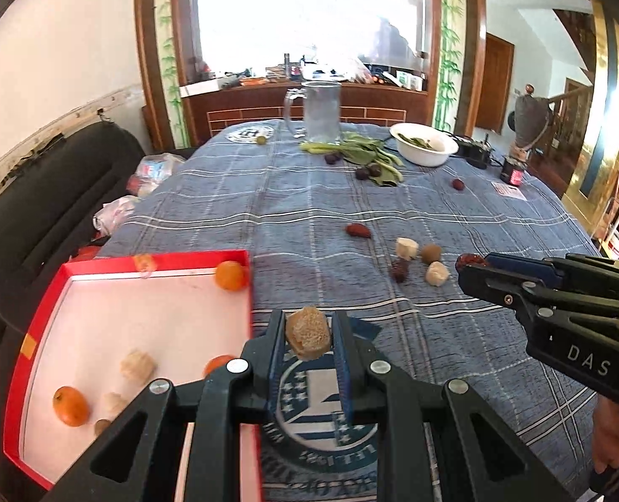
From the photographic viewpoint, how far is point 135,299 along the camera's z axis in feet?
0.734

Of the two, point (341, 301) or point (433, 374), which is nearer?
point (433, 374)

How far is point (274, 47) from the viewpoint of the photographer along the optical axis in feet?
3.317

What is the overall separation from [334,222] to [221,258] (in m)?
0.150

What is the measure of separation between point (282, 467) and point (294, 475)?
0.033ft

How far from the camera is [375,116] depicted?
3.424ft

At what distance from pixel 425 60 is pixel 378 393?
138.0cm

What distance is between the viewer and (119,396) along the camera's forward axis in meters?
0.133

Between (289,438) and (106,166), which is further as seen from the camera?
(106,166)

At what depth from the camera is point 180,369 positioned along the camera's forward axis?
175 mm

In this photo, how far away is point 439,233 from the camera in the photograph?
31.0 centimetres

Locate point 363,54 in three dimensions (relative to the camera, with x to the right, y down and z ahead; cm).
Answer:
(27.1, -97.3, 98.3)

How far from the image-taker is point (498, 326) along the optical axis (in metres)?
0.206

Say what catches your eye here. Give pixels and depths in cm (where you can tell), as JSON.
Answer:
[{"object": "dark red date", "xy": [469, 261], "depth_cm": 12.9}, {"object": "blue plaid tablecloth", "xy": [310, 212], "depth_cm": 34.3}, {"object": "tan fruit chunk", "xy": [308, 333], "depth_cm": 10.9}, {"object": "red tray", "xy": [33, 325]}]

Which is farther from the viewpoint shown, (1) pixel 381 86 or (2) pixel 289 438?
(1) pixel 381 86

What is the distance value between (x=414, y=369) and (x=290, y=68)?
129.4 cm

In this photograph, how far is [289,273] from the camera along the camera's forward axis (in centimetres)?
26.6

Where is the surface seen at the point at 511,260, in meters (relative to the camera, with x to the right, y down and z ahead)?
(0.120, 0.005, 0.119)
